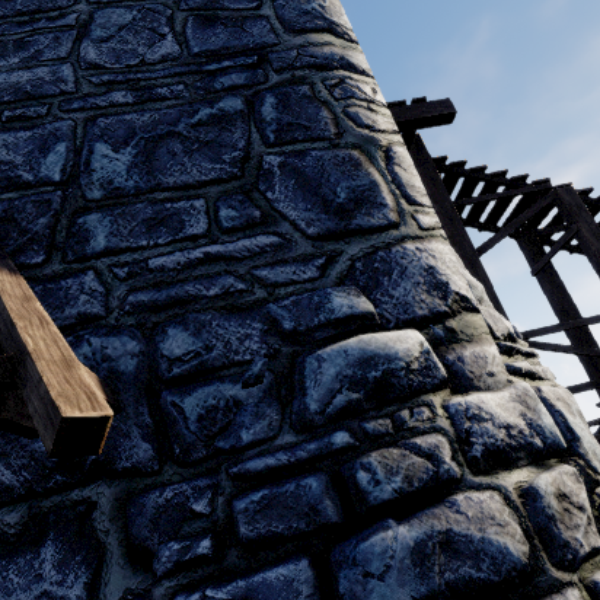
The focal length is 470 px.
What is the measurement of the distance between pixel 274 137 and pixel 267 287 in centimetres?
115

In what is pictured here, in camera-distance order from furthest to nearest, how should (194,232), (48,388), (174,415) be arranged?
(194,232) > (174,415) > (48,388)

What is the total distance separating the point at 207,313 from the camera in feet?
8.44

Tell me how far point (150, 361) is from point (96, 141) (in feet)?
5.44

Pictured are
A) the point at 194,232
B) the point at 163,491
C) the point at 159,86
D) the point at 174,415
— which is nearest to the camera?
the point at 163,491

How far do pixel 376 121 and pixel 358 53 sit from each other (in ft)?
2.67

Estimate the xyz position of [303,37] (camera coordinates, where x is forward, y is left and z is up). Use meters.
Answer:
(3.59, -0.03, 2.10)

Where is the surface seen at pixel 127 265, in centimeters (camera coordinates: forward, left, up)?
(269, 101, 21)

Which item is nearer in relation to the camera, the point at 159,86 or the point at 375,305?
the point at 375,305

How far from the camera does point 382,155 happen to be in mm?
3106

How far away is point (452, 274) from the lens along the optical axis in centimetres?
279

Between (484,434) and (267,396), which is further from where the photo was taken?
(267,396)

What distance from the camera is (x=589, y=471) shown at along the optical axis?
2.33 metres

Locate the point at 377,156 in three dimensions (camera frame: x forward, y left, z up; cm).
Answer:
(308, -52, 97)

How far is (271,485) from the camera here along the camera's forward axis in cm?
211

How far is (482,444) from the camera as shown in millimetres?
2176

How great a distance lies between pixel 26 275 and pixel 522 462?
2781mm

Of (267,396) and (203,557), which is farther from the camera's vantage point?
(267,396)

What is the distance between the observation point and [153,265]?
2.70m

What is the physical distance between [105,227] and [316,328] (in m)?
1.44

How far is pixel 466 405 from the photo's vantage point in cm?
227

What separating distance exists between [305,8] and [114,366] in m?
3.24

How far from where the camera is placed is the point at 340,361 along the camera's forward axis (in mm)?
2329
